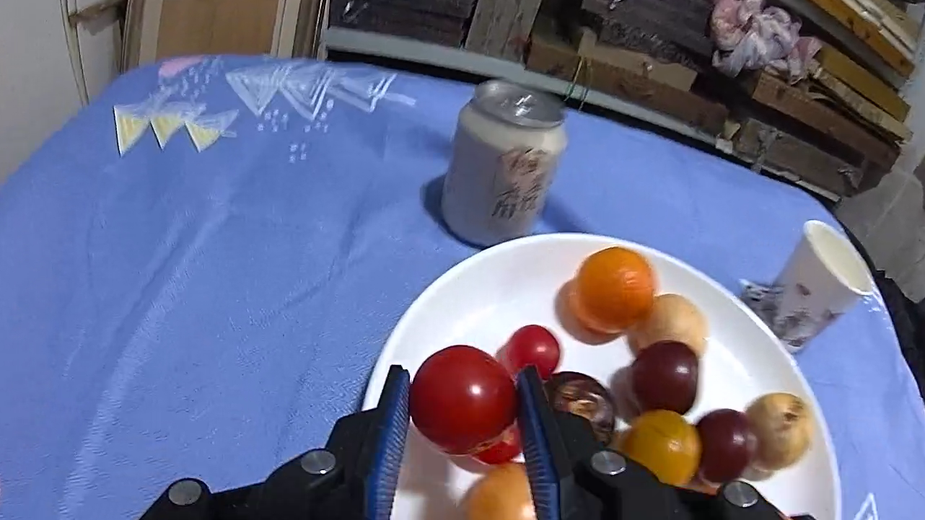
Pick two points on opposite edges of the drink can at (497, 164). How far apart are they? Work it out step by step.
True size: about 6.0 cm
Endpoints: (451, 152), (552, 180)
Size in the image = sqrt((552 - 451)^2 + (180 - 152)^2) = 105 px
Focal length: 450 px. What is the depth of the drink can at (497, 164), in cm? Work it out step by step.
Distance from the camera = focal length * true size / size in the image = 450 * 6.0 / 105 = 25.7 cm
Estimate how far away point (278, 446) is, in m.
0.169
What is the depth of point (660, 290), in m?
0.251
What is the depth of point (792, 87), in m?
0.899
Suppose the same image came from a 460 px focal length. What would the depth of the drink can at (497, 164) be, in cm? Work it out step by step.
Distance from the camera = focal length * true size / size in the image = 460 * 6.0 / 105 = 26.3 cm
